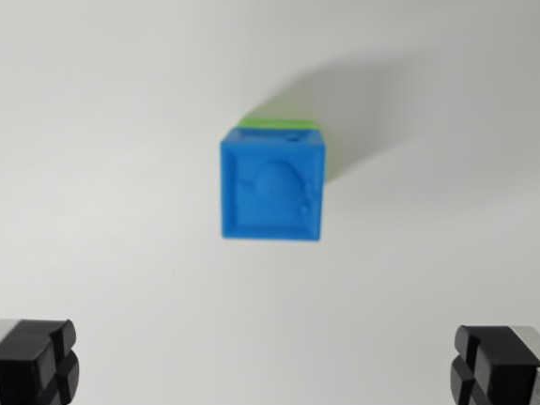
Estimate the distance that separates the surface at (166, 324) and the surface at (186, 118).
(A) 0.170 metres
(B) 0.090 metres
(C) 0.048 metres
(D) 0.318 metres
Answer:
A
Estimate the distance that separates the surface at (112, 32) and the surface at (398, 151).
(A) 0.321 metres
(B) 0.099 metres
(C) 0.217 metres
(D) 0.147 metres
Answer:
C
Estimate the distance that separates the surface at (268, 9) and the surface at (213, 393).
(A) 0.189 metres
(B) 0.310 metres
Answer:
B
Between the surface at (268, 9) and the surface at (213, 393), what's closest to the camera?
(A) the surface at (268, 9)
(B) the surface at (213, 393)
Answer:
A
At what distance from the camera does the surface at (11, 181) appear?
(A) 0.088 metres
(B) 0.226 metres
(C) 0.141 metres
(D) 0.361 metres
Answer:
D
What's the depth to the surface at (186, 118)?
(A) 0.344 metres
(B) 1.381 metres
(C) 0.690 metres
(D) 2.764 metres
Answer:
A
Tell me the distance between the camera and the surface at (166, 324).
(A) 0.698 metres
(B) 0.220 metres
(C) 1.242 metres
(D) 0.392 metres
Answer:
D
